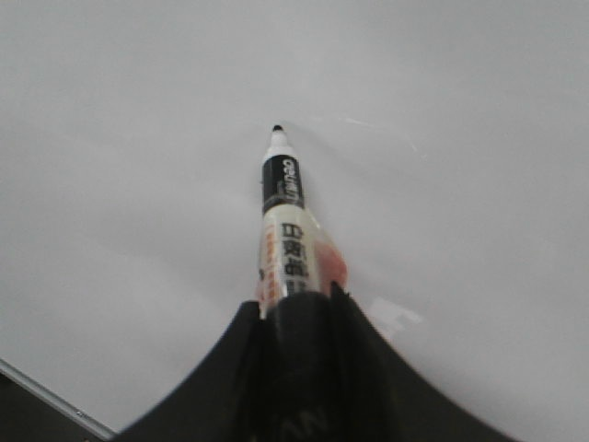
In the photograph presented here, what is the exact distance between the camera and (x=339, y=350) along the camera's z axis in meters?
0.087

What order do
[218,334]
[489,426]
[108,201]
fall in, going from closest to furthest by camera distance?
1. [489,426]
2. [218,334]
3. [108,201]

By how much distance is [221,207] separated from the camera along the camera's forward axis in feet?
0.828

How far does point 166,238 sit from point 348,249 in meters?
0.107

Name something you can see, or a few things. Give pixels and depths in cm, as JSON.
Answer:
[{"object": "marker", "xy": [287, 239], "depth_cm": 12.4}]

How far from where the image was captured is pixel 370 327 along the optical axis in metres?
0.094

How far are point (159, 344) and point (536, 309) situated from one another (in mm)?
194

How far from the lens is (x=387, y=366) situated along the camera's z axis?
0.079 m

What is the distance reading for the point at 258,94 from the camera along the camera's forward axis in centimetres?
25.3

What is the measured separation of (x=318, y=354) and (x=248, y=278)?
15.5 cm

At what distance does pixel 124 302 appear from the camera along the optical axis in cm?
26.3

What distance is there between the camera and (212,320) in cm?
24.4

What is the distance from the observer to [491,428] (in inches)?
2.53

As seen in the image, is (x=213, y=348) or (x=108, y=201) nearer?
(x=213, y=348)

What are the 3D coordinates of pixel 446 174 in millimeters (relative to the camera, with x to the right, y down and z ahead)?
(74, -18, 225)

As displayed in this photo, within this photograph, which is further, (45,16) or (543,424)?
(45,16)

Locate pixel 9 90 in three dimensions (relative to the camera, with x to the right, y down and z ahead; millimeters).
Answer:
(-190, -79, 299)

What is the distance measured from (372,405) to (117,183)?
24.3 centimetres
